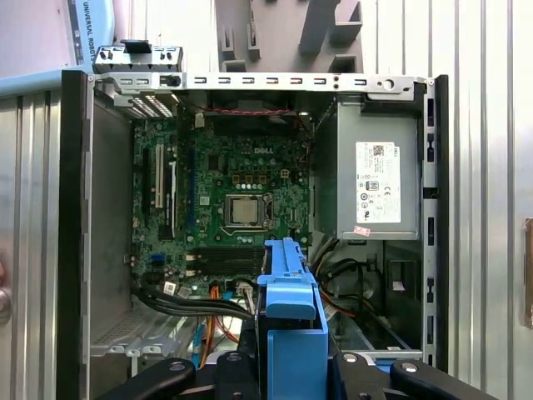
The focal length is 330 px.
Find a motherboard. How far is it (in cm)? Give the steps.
Pixel: (217, 192)
Opposite edges: (133, 204), (308, 208)
Size in pixels = sqrt((308 - 133)**2 + (208 - 204)**2) = 175 px
True size ~ 24.1 cm
Distance = focal length * true size / size in pixels = 330 * 24.1 / 175 = 45.4 cm
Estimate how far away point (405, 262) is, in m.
0.315
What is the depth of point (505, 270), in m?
0.475
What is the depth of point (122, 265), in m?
0.426
